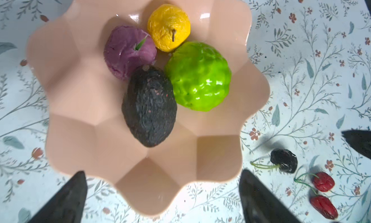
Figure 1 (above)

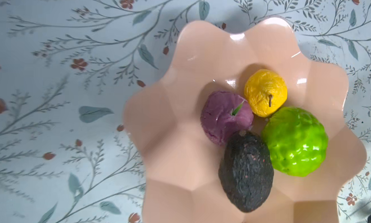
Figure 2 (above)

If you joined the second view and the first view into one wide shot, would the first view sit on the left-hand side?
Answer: no
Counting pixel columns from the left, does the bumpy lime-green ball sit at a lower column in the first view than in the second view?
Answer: yes
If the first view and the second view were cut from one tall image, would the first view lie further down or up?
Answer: down
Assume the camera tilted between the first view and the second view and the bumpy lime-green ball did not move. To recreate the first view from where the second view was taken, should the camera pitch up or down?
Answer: down
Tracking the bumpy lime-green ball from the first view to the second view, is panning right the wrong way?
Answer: no
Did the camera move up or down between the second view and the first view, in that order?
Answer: down
